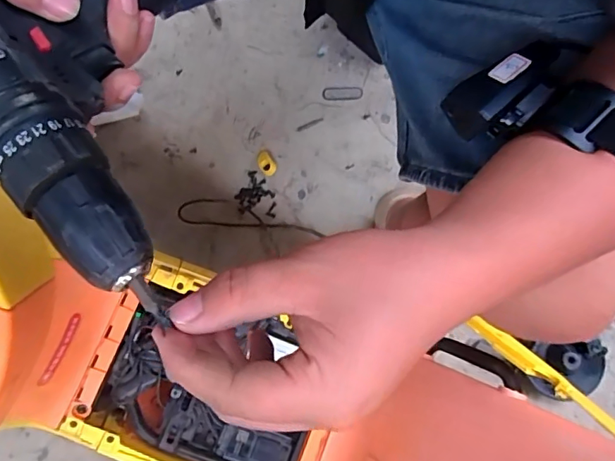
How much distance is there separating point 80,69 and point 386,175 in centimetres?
66.5

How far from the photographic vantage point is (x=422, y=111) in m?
0.411

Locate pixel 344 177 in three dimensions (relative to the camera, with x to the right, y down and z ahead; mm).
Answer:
(62, -97, 847)

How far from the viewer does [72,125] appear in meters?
0.204

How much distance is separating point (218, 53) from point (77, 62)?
64.4cm

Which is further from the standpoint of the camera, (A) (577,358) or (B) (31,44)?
(A) (577,358)

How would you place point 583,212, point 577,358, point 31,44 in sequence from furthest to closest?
1. point 577,358
2. point 583,212
3. point 31,44

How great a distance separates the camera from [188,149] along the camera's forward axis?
829mm

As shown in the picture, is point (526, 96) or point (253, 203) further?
point (253, 203)

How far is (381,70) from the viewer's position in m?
0.854

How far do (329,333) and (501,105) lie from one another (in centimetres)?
17.6

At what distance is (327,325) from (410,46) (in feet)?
1.060

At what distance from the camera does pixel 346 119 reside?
85.4cm

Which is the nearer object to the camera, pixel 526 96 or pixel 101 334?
pixel 526 96

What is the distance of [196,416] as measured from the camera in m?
0.667

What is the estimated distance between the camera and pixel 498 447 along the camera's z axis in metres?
0.505

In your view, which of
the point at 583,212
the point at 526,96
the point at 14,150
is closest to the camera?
the point at 14,150

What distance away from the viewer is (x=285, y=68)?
85.6 cm

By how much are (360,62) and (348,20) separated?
86 millimetres

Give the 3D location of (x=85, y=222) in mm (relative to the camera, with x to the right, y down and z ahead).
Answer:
(-93, -4, 194)

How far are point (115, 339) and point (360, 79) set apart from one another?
0.588 meters

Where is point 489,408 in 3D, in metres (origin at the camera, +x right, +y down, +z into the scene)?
(0.185, 0.179, 0.537)

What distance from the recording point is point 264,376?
0.198 metres
